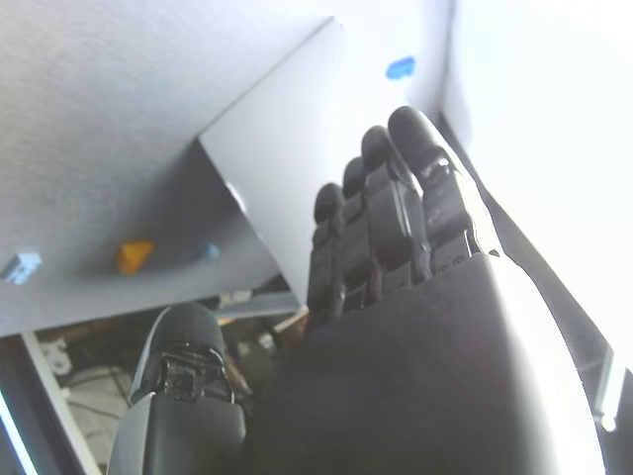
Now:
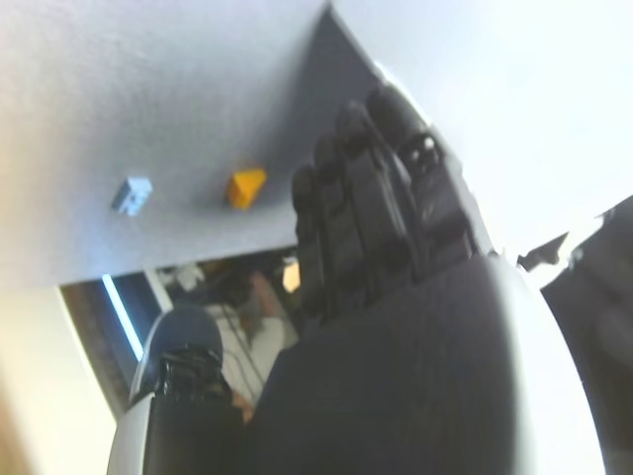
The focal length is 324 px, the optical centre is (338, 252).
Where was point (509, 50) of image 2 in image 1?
[300, 188]
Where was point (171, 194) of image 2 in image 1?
[59, 264]
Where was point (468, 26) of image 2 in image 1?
[278, 170]
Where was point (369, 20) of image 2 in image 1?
[221, 155]
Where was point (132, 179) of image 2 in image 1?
[21, 254]
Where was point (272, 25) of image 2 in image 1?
[150, 151]
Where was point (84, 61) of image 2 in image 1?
out of view
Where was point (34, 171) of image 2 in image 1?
out of view
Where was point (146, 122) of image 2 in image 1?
[41, 213]
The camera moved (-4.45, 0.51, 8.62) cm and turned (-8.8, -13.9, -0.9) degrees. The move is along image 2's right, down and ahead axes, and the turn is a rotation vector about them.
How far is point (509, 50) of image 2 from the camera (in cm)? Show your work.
Same point in image 1: (300, 188)
Lens distortion: small
Without the rotation = (300, 188) rotated by (8.8, 13.9, 0.9) degrees = (381, 134)
Parallax in x = 381 - 509 = -128 px
Pixels from centre = 381 - 338 = 43 px
Depth = (focal length * move right - pixels from centre * move ahead) / parallax = (324 * (-4.45) - 43 * 8.62) / (-128) = (-1441.8 - 370.66) / (-128) = -1812.46 / (-128) = 14.2 cm
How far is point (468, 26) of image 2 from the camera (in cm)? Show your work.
Same point in image 1: (278, 170)
Lens distortion: small
Without the rotation = (278, 170) rotated by (8.8, 13.9, 0.9) degrees = (358, 116)
Parallax in x = 358 - 468 = -110 px
Pixels from centre = 358 - 338 = 20 px
Depth = (focal length * move right - pixels from centre * move ahead) / parallax = (324 * (-4.45) - 20 * 8.62) / (-110) = (-1441.8 - 172.4) / (-110) = -1614.2 / (-110) = 14.7 cm
